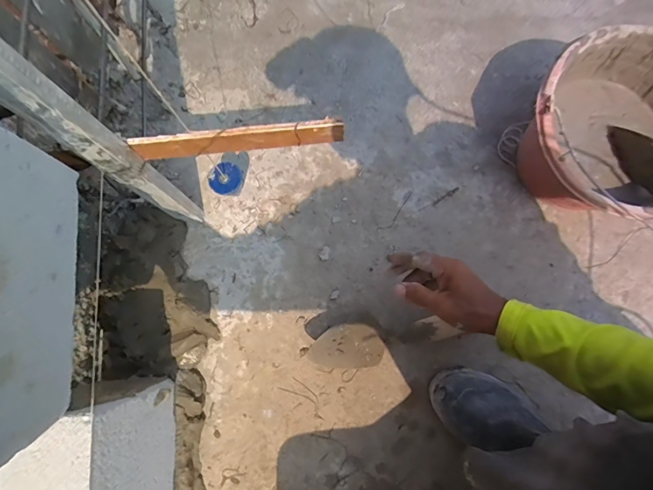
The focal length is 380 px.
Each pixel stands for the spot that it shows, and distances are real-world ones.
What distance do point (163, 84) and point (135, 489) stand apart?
0.603 meters

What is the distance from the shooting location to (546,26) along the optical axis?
684 millimetres

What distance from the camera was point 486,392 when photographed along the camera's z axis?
534 millimetres

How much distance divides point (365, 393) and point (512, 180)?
0.409m

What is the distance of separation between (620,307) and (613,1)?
560mm

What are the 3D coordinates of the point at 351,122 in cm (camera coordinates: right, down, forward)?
(4.2, -20.4, 63.8)

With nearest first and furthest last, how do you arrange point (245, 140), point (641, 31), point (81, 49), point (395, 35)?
point (245, 140), point (641, 31), point (81, 49), point (395, 35)

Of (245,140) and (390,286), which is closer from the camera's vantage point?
(245,140)

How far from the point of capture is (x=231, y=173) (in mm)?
524

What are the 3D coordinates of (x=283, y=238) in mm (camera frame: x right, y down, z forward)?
(-69, -10, 613)

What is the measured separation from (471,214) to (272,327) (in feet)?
1.188

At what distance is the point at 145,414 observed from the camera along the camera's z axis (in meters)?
0.460

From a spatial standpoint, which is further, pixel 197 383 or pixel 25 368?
pixel 197 383

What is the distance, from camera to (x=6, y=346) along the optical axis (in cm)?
26.2

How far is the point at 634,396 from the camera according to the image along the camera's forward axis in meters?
0.344

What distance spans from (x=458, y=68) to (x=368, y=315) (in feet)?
1.467

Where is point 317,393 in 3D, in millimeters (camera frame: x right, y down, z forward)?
(-14, 223, 572)

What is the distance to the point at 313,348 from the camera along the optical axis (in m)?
0.544

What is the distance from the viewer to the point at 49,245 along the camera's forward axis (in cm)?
31.8

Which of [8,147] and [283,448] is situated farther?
[283,448]

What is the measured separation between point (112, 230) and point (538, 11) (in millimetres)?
841

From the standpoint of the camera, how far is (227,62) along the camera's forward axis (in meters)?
0.668

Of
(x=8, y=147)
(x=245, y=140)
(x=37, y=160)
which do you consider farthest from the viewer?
(x=245, y=140)
